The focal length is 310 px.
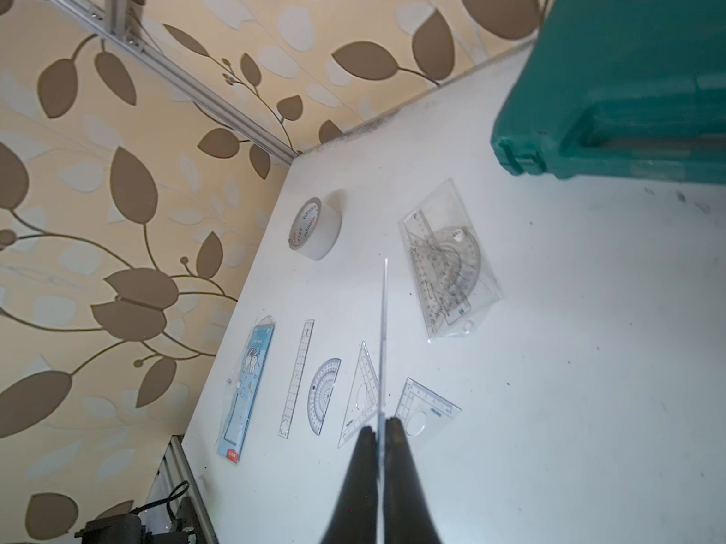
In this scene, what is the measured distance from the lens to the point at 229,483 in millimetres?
516

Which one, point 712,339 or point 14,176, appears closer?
point 712,339

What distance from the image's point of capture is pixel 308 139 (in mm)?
803

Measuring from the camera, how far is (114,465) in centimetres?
71.1

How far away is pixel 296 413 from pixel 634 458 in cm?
37.3

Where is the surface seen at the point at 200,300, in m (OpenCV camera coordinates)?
(-0.409, 0.067, 0.798)

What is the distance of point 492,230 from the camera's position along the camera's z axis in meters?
0.302

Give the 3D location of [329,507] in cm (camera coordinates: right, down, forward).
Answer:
(-3.6, 23.7, 34.0)

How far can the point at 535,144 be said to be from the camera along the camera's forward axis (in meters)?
0.258

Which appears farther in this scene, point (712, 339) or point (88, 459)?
point (88, 459)

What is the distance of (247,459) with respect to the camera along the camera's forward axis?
19.56 inches

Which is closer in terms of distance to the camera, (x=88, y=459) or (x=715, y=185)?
(x=715, y=185)

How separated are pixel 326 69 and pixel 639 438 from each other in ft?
2.030

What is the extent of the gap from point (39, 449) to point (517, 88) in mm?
972

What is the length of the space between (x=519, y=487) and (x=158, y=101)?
0.925m

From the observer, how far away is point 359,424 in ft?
1.137

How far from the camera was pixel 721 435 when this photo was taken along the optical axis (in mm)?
161

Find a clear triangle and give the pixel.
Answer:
(384, 331)
